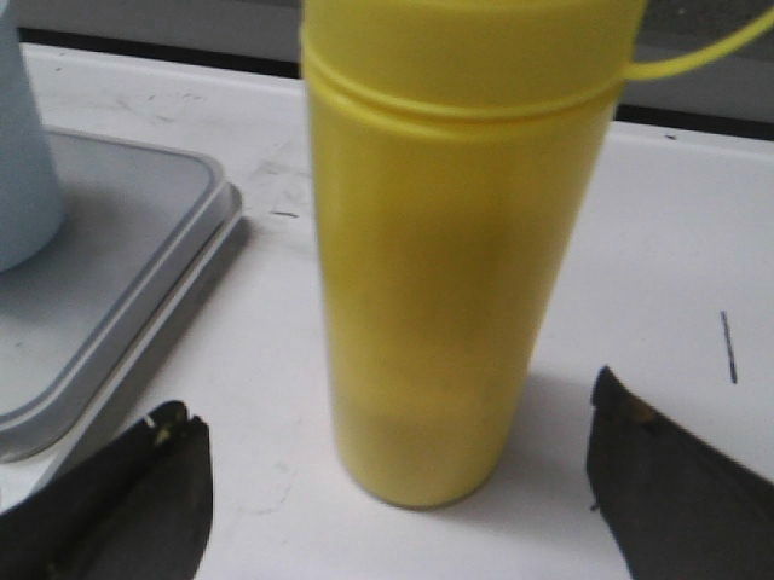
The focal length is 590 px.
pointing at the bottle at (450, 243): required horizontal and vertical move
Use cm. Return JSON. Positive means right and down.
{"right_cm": 1.0, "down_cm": -3.5}
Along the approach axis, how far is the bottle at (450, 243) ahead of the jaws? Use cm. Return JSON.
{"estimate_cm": 1.5}
